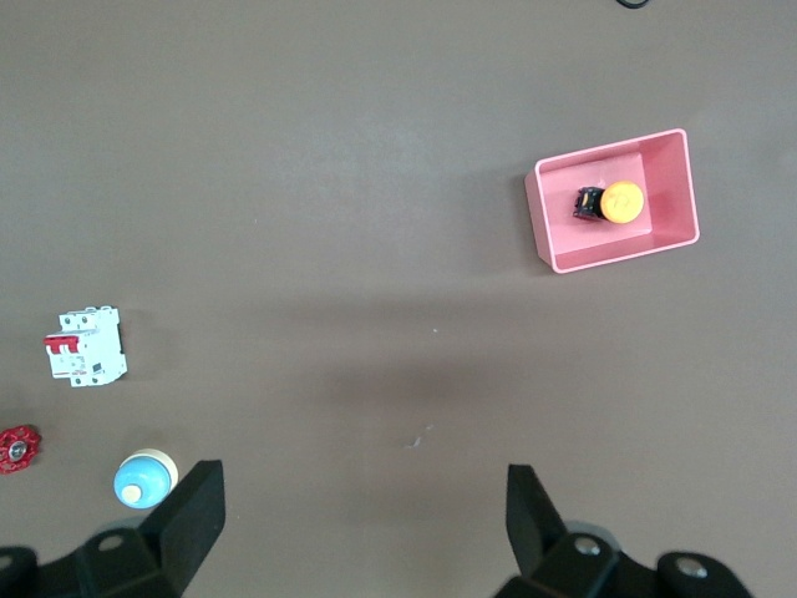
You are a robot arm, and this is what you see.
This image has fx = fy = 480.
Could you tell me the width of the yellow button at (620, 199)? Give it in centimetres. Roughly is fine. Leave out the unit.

4

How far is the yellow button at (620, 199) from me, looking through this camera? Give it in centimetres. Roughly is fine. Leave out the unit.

44

